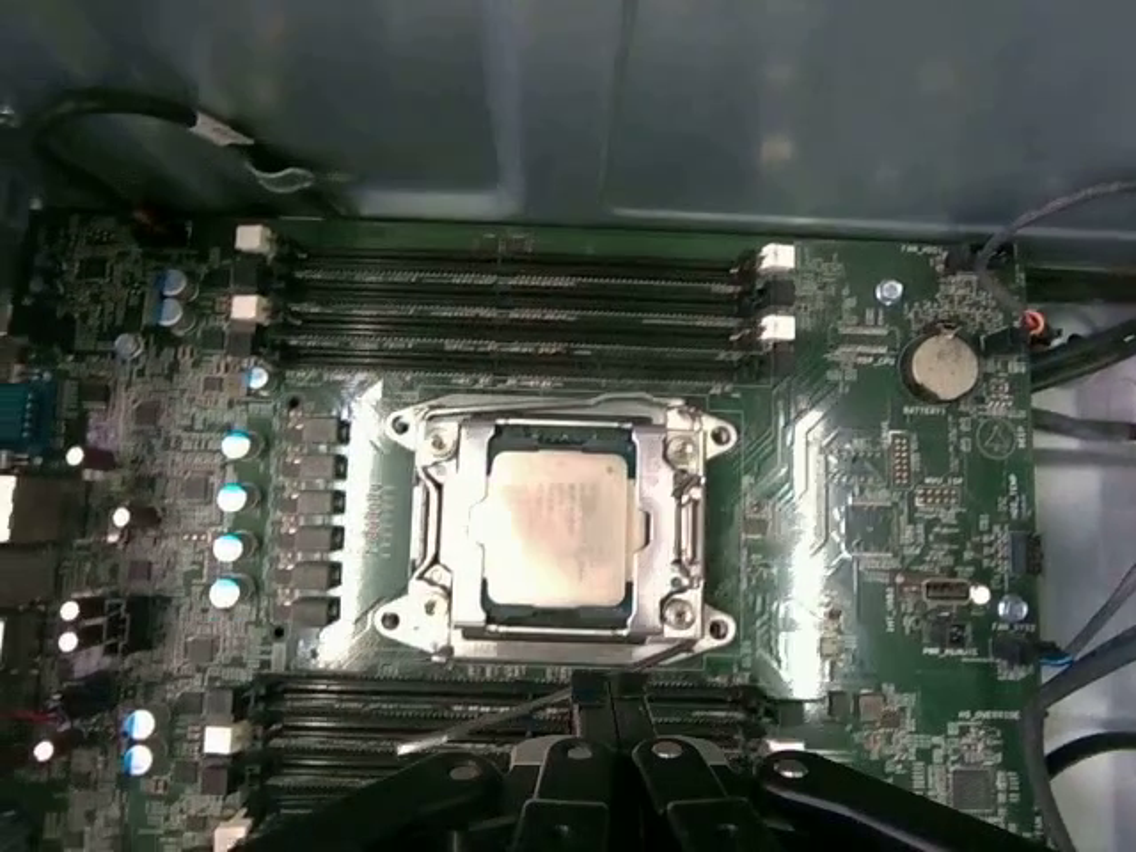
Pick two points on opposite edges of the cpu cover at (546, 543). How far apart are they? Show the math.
Real size: about 7.5 cm
Endpoints: (545, 664), (548, 400)
Size in pixels = sqrt((548 - 545)^2 + (664 - 400)^2) = 264 px
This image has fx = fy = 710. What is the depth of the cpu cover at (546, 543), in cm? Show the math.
Distance from the camera = focal length * real size / size in pixels = 710 * 7.5 / 264 = 20.2 cm
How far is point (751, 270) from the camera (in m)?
0.20
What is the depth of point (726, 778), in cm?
10.6
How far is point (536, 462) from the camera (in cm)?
19.8
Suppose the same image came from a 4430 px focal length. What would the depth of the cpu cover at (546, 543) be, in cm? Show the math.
Distance from the camera = focal length * real size / size in pixels = 4430 * 7.5 / 264 = 125.9 cm
